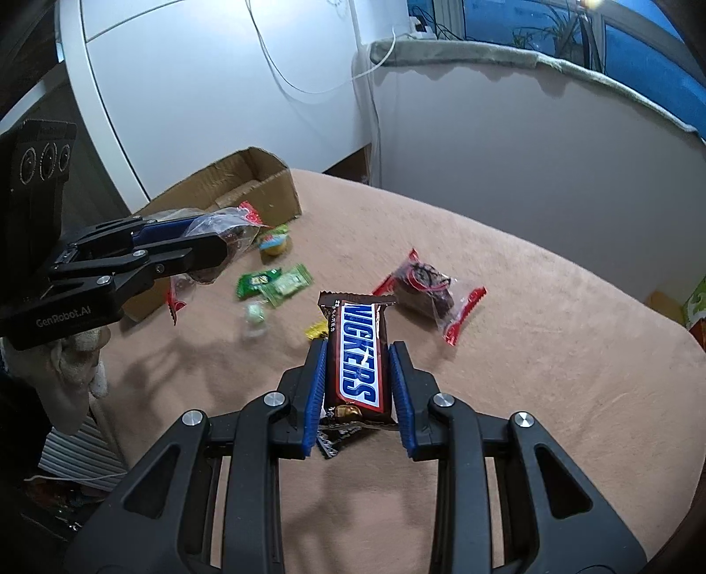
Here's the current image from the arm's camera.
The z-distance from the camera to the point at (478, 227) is 0.260 meters.
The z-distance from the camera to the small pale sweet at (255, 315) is 0.219 meters.
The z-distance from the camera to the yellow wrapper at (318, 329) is 0.202 meters.
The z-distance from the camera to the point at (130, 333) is 0.233 meters.
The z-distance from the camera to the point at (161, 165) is 0.348 meters.
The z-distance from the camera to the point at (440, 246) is 0.251 meters.
